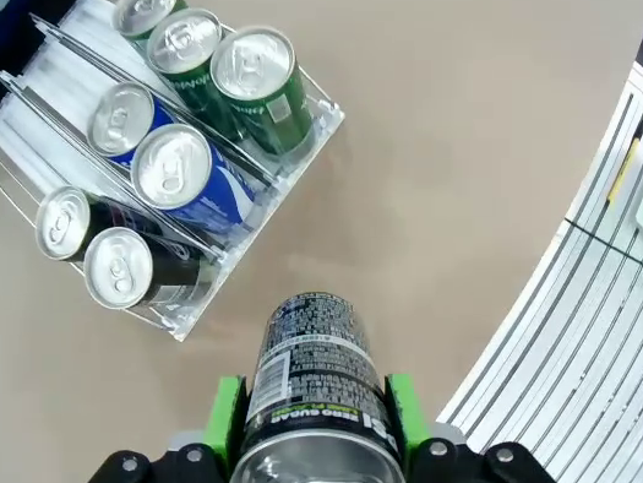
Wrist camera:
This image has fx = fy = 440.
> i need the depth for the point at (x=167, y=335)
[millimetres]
376 mm from the camera.
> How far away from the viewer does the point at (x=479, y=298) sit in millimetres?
Its depth is about 357 mm.
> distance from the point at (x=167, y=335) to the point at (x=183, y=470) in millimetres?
approx 303 mm
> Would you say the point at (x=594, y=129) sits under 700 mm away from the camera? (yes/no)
yes
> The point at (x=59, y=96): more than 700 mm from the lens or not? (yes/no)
no
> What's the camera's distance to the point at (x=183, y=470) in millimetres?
I'd say 94 mm.
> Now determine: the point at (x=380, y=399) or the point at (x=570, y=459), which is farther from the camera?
I think the point at (x=570, y=459).
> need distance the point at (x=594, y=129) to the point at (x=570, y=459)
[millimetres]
I'd say 397 mm.
